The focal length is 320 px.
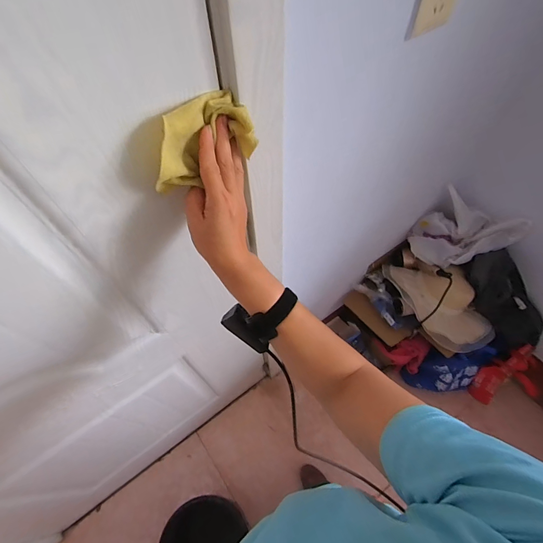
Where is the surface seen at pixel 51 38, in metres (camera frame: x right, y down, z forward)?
(-0.157, -0.167, 0.230)

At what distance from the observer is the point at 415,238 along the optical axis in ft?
3.606

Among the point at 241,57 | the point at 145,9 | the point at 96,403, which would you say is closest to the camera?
the point at 145,9

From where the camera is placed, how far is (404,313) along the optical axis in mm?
1120

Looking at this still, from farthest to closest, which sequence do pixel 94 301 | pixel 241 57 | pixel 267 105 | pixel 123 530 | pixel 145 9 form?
pixel 123 530 > pixel 94 301 > pixel 267 105 > pixel 241 57 > pixel 145 9

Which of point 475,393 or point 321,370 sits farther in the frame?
point 475,393

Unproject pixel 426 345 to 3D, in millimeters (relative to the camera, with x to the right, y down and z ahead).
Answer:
(554, 263, 1149)

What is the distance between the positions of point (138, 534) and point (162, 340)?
960 mm

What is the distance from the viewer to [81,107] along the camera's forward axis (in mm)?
271

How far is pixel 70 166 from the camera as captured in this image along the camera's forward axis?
0.986 feet

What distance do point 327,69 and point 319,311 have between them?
892 mm

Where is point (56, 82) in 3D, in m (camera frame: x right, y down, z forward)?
(-0.166, -0.146, 0.249)

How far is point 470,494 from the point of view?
21.0 cm

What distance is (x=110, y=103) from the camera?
28.0 cm

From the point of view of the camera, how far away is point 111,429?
0.812 m

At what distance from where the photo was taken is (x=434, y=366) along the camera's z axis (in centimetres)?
118.1

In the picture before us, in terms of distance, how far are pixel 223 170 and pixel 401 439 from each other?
1.019ft

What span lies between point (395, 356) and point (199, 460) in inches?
33.98

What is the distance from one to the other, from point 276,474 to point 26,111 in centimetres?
134.1

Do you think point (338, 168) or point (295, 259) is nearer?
point (338, 168)

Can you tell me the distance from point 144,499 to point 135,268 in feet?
3.751

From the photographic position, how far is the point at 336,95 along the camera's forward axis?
105.6cm

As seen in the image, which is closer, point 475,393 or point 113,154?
point 113,154
